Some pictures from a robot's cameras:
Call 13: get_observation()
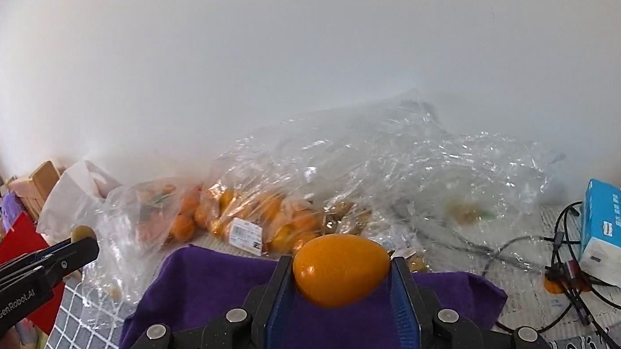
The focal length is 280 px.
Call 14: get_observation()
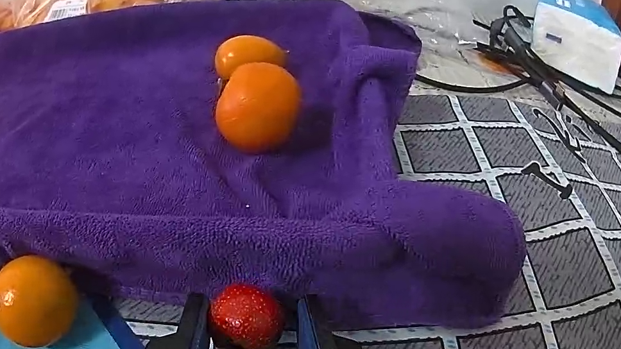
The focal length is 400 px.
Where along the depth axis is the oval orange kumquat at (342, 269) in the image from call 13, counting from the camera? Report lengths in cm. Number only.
10.2

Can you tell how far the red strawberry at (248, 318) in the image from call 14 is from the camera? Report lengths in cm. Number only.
10.6

